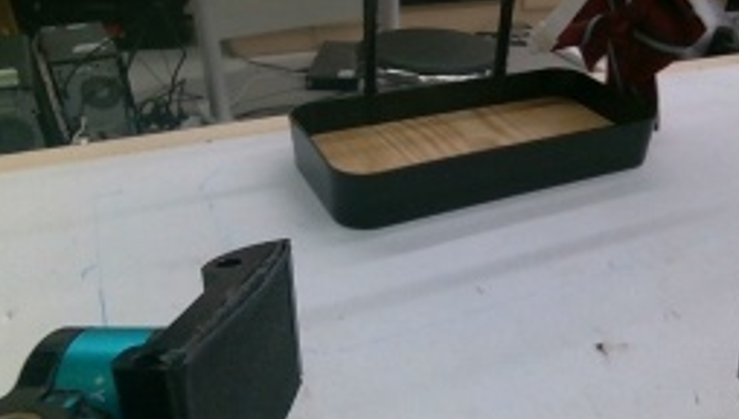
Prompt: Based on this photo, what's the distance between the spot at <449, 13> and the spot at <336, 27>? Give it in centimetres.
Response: 55.4 centimetres

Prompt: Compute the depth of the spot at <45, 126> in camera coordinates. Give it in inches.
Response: 56.4 inches

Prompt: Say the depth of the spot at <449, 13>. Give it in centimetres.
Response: 285.6 centimetres

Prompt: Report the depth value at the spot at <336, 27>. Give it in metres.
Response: 2.638 metres

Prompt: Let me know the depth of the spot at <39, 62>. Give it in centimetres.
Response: 153.9 centimetres

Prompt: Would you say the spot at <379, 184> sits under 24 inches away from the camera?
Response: yes

